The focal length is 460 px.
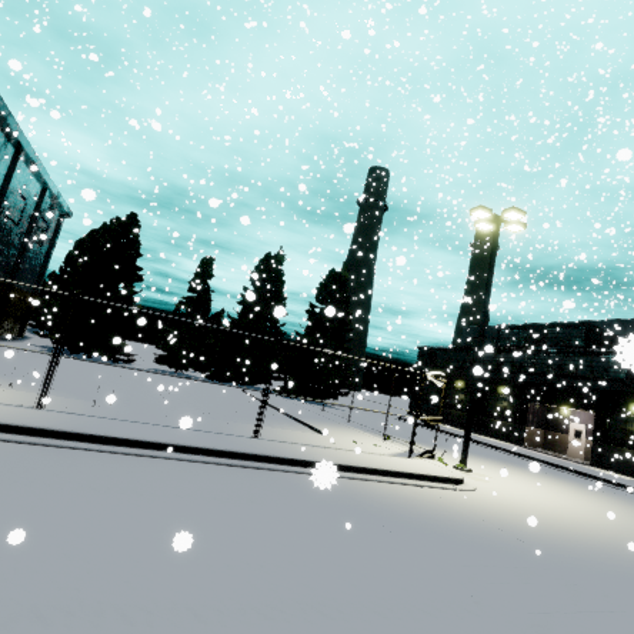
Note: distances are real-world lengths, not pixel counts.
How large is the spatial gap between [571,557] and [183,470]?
787 cm

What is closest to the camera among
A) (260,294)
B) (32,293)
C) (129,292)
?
(260,294)

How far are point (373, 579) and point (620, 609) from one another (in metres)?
3.76

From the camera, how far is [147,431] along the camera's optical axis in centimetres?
1210

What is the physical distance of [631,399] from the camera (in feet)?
88.6

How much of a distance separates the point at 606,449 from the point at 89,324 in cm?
4470

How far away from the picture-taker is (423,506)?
10545 mm

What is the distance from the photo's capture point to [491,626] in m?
5.30

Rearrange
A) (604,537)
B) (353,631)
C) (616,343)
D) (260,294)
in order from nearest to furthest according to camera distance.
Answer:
(353,631) → (604,537) → (616,343) → (260,294)

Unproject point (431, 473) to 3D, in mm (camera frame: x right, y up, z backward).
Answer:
(3467, -4599, -13459)

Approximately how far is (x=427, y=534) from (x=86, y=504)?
5620 mm

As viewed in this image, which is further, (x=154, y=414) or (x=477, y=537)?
(x=154, y=414)

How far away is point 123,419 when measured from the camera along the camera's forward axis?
13.4m

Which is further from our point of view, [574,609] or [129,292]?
[129,292]

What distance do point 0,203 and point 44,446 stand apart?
3642cm

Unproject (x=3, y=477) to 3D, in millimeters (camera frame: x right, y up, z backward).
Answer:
(-4709, -2429, -7739)

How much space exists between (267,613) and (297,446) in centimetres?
929

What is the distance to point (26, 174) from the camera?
142ft

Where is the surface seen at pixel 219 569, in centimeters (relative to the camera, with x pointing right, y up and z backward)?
(-110, -294, -571)

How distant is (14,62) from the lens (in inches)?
245

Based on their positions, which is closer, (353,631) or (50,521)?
(353,631)

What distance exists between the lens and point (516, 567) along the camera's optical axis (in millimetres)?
7460

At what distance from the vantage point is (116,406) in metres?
15.5
